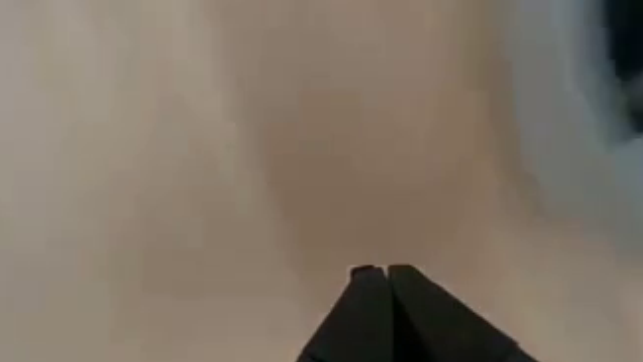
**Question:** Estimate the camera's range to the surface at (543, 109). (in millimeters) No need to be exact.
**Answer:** 160 mm, roughly.

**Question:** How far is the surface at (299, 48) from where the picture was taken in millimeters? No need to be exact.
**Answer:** Estimated at 158 mm.

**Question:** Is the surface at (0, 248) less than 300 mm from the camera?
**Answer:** Yes

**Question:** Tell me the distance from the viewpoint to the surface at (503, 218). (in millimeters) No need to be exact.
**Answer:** Roughly 162 mm.

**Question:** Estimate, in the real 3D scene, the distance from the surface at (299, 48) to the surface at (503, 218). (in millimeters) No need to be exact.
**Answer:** They're about 67 mm apart.

